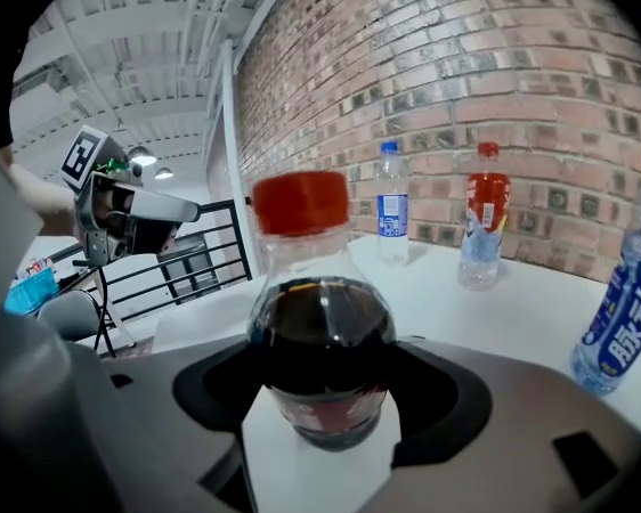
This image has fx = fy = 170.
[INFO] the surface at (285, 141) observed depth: 83.4 centimeters
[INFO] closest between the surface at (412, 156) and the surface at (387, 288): The surface at (387, 288)
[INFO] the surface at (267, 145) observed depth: 101.3 centimeters
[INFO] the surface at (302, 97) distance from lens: 62.2 centimeters
